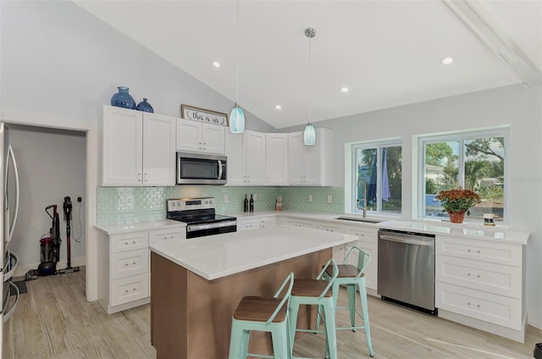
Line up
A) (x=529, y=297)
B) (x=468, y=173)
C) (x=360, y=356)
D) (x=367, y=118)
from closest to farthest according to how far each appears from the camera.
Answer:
(x=360, y=356), (x=529, y=297), (x=468, y=173), (x=367, y=118)

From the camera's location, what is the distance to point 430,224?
11.2 ft

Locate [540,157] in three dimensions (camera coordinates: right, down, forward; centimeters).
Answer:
(269, -22, 279)

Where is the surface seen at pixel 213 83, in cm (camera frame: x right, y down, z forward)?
(-88, -147, 429)

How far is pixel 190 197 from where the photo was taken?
425cm

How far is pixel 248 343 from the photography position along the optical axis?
74.8 inches

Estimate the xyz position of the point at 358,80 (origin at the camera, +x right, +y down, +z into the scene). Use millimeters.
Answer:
(1080, -1216, 3447)

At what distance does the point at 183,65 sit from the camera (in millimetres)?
4027

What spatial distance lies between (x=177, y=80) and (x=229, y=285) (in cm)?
322

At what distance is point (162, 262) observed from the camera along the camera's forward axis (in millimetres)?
2039

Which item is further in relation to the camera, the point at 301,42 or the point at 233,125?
the point at 301,42

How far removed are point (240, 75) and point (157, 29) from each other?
1163mm

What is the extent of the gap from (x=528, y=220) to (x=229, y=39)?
3738 mm

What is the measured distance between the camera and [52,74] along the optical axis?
10.3 feet

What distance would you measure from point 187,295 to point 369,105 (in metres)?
3.44

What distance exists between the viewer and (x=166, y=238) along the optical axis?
3357 mm

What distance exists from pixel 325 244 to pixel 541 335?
238 cm

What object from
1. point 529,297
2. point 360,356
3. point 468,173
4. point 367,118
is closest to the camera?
point 360,356

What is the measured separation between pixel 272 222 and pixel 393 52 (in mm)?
2942

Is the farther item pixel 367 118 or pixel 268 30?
pixel 367 118

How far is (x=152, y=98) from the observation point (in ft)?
12.6

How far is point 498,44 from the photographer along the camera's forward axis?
2.12m

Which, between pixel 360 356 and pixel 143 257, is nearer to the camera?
pixel 360 356
